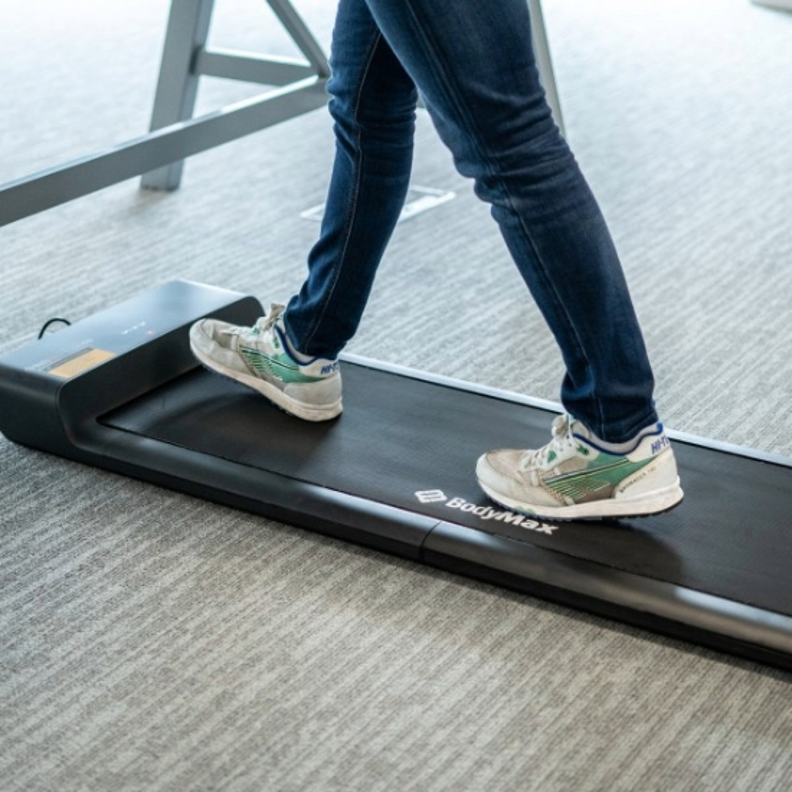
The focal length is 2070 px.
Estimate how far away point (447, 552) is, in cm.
273.5
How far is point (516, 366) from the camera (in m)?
3.460
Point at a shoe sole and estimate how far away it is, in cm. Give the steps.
Position in the image: (598, 507)
Edge pixels: (490, 497), (681, 501)
Size in pixels = sqrt((681 - 490)**2 + (501 - 497)**2) = 191 px
Real size ~ 25.4 cm
Distance from the camera = focal length * real size / size in pixels = 2070 * 25.4 / 191 = 275.3 cm
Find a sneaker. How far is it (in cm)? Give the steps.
Position in the image: (583, 475)
Edge pixels: (477, 477), (677, 475)
Size in pixels = sqrt((677 - 477)**2 + (477 - 475)**2) = 200 px
Real size ~ 26.6 cm
Distance from the camera = focal length * real size / size in pixels = 2070 * 26.6 / 200 = 275.3 cm
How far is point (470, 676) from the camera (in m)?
2.580
